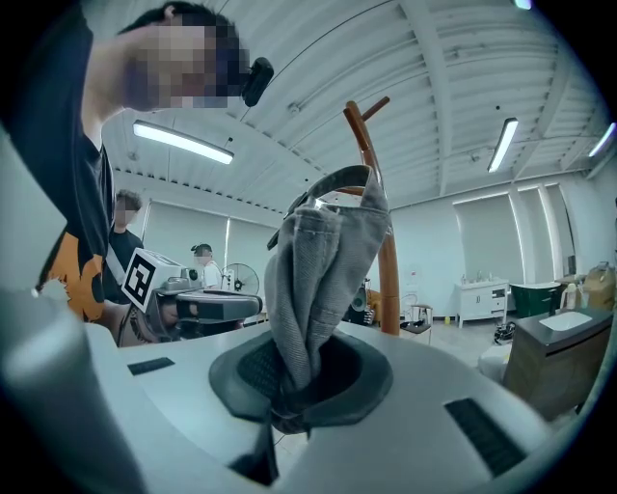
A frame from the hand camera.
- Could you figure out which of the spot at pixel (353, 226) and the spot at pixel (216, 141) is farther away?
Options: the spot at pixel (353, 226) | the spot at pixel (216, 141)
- the spot at pixel (216, 141)
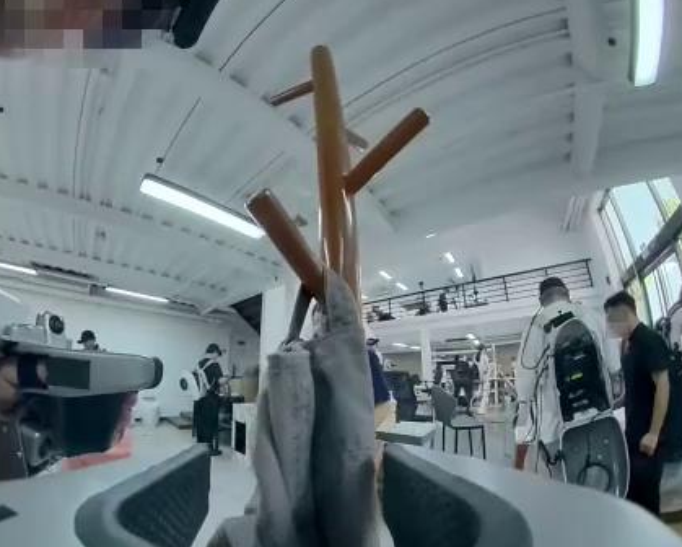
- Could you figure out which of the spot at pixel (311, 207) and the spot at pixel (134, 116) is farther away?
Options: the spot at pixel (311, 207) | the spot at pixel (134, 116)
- the spot at pixel (311, 207)
